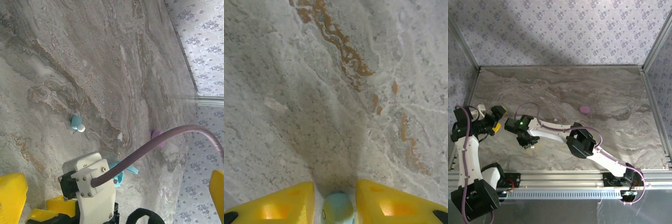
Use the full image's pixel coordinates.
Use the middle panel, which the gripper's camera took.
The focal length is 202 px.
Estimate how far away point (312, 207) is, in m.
0.09
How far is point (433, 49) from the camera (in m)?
0.07
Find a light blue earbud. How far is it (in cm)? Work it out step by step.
Pixel: (336, 214)
Endpoints: (321, 214), (353, 214)
Size in the image = 353 − 321 = 32 px
True size ≈ 1.5 cm
Distance from the camera = focal length × true size ÷ size in the image = 202 × 1.5 ÷ 32 = 9.5 cm
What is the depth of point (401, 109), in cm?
8.1
